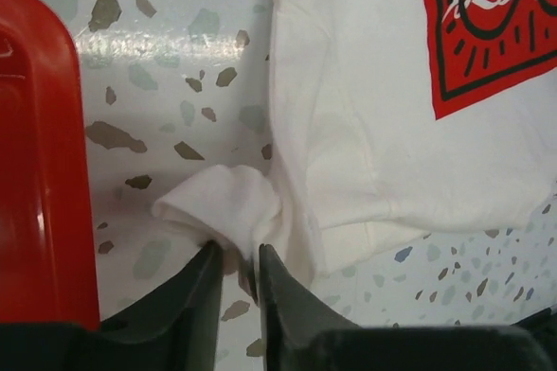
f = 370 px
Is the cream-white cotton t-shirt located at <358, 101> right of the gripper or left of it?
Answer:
right
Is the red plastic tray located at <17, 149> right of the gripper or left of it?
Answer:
left
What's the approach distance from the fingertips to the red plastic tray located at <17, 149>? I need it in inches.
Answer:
1.7 in
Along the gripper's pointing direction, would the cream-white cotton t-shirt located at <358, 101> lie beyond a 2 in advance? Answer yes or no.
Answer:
yes
